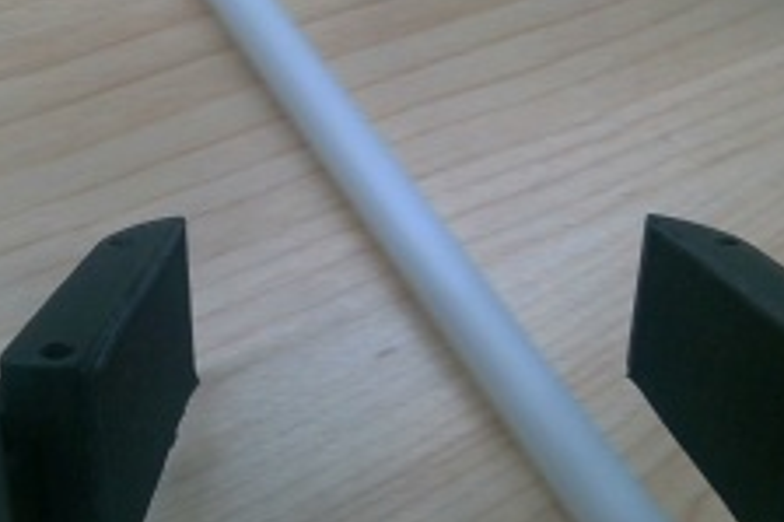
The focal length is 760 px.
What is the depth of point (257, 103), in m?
0.16
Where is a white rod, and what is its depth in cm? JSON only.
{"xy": [418, 243], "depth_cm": 14.5}
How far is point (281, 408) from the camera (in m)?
0.13
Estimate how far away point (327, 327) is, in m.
0.14
